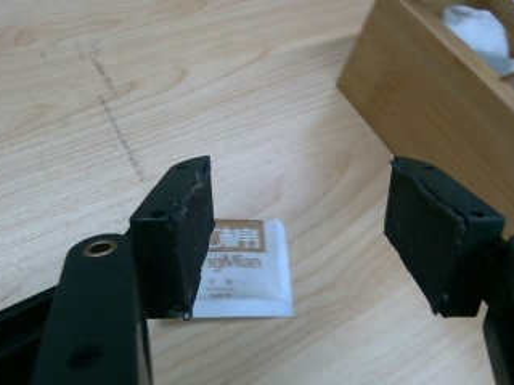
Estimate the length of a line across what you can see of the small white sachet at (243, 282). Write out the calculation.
True span: about 4.5 cm
Endpoints: (243, 220), (243, 316)
Apparent span = 316 - 220 = 96 px
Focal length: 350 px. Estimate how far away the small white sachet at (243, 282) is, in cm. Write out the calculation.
Depth = focal length * true span / apparent span = 350 * 4.5 / 96 = 16.4 cm
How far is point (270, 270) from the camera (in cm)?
16.6
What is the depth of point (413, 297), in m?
0.179
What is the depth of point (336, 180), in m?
0.205
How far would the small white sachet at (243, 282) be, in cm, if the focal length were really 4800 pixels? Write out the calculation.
Depth = focal length * true span / apparent span = 4800 * 4.5 / 96 = 225.0 cm
